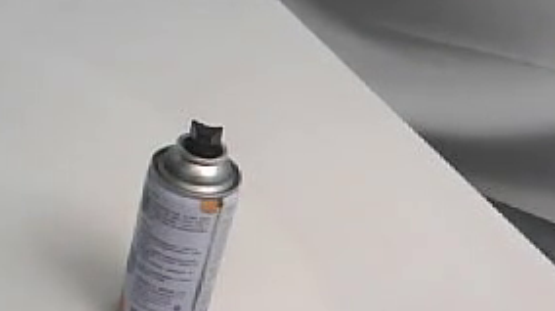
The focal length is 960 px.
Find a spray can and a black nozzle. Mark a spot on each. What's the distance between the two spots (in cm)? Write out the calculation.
Spray can: at (188, 204), depth ≈ 57.1 cm
Black nozzle: at (202, 141), depth ≈ 57.9 cm
Gap in the image plane ≈ 3.8 cm
Depth gap = 57.9 − 57.1 = 0.8 cm
Distance = √(gap in the image plane² + depth gap²) = √(3.8² + 0.8²) = 3.9 cm
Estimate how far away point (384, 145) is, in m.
0.952
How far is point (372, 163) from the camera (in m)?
0.917
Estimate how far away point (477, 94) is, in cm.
124.2
